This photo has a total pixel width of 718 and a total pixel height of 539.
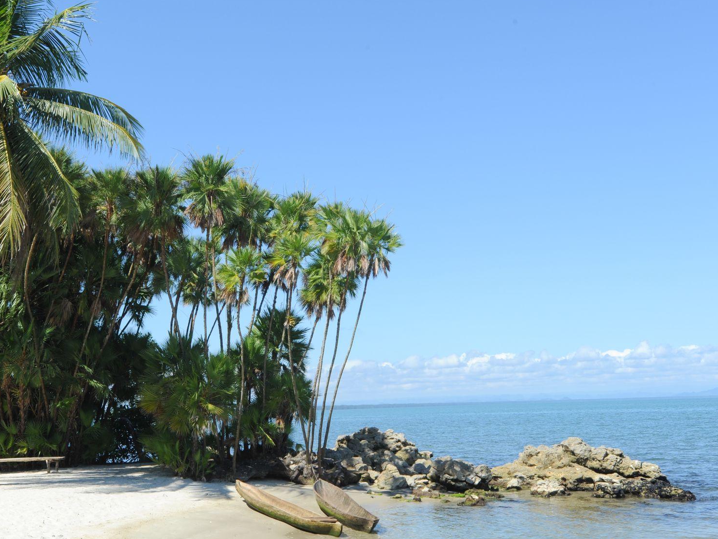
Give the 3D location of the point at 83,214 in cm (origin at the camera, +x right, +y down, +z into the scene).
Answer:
(-818, -162, 1915)

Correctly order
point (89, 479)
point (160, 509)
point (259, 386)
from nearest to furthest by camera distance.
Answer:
1. point (160, 509)
2. point (89, 479)
3. point (259, 386)

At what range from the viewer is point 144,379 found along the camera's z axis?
1920cm

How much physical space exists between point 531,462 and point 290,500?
12665 millimetres

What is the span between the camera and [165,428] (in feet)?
62.5

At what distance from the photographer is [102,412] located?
71.2ft

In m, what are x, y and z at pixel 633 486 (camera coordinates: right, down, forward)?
(9.42, 7.44, 23.69)

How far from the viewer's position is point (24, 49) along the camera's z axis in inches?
583

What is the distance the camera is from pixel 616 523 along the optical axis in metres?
18.4

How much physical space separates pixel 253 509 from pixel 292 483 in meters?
4.70

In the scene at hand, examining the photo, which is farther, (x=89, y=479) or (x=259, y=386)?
(x=259, y=386)

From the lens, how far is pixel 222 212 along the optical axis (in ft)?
62.5

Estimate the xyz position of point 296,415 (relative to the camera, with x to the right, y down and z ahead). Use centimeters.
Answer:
(-210, 482, 2206)

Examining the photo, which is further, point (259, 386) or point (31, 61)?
point (259, 386)

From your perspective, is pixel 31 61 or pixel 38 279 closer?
pixel 31 61

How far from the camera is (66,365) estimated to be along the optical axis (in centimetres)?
1925

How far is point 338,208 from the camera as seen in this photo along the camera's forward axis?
20554mm

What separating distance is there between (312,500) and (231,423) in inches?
139

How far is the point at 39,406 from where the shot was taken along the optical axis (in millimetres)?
19398

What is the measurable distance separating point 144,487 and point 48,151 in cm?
862

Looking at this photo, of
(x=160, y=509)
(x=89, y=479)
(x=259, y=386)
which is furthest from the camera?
(x=259, y=386)

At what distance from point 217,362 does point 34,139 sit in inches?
305

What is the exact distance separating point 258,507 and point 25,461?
8.08 m
